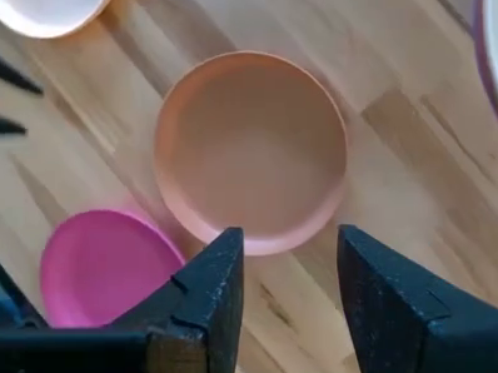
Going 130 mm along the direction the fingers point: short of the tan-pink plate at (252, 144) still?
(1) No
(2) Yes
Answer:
2
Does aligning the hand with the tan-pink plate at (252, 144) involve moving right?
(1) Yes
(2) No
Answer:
2
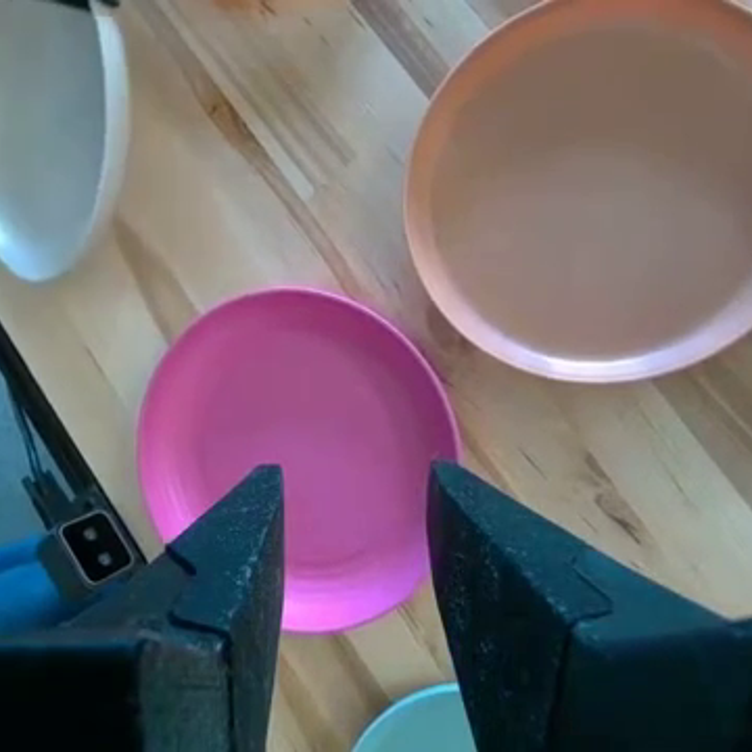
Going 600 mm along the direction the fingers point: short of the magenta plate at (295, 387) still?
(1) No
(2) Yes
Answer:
1
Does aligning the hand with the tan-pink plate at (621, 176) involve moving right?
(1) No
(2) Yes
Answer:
2
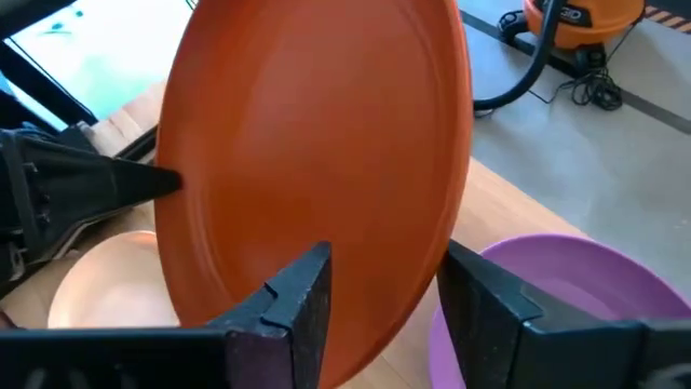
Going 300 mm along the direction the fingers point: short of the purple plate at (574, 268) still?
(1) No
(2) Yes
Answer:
1
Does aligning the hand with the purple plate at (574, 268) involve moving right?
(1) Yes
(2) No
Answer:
1
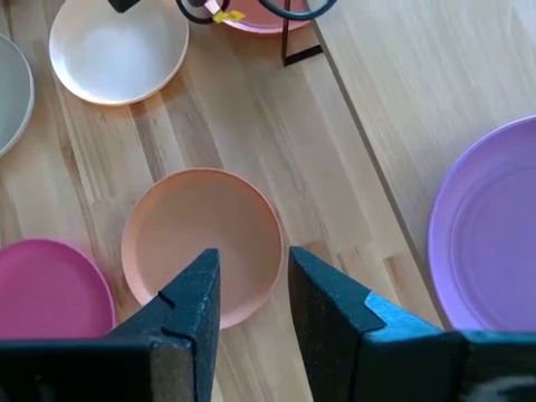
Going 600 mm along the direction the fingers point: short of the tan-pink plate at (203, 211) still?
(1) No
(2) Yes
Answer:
1
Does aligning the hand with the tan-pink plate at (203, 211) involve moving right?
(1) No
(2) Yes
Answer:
1
